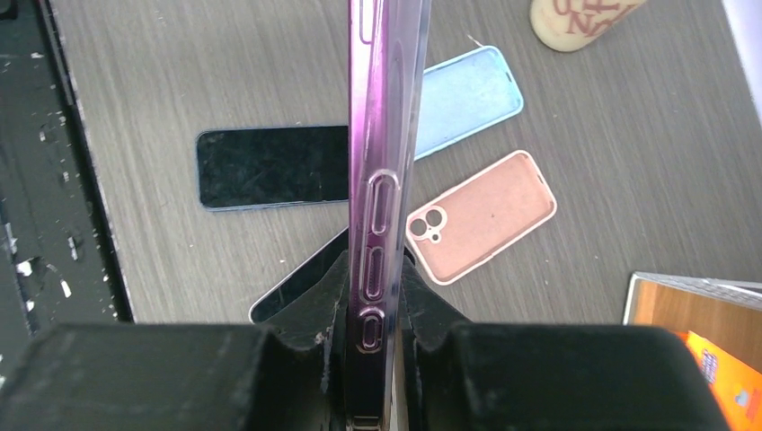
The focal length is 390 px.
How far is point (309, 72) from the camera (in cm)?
36.5
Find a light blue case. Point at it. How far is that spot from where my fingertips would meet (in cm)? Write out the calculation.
Where the fingertips would meet: at (375, 260), depth ≈ 14.9 cm
Light blue case: at (472, 98), depth ≈ 39.1 cm
Ahead = object depth − fingertip depth = 39.1 − 14.9 = 24.2 cm
Right of the fingertips ≈ 9.3 cm
Down from the fingertips ≈ -13.6 cm
Total distance = √(ahead² + right² + down²) = √(24.2² + 9.3² + (-13.6)²) = 29.3 cm
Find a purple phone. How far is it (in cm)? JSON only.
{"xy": [387, 21], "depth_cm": 7.3}
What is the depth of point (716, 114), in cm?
45.0
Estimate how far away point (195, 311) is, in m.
0.330
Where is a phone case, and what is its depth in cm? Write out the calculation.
Position in the image: (493, 208)
Edges: (460, 184), (501, 251)
Size in the image = √((501 − 460)² + (251 − 184)²) = 79 px
Real size ≈ 7.7 cm
Depth = focal length × real size / size in the image = 390 × 7.7 / 79 = 38.0 cm
